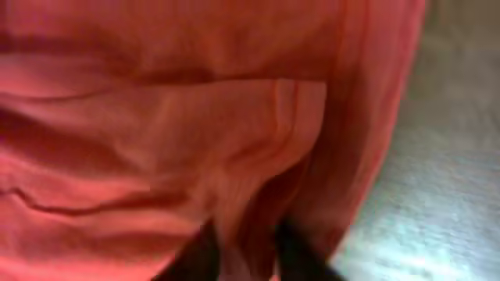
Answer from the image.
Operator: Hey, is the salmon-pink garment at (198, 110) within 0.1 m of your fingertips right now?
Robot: yes
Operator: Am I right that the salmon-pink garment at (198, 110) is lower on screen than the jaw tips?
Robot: no
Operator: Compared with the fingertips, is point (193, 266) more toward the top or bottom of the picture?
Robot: bottom
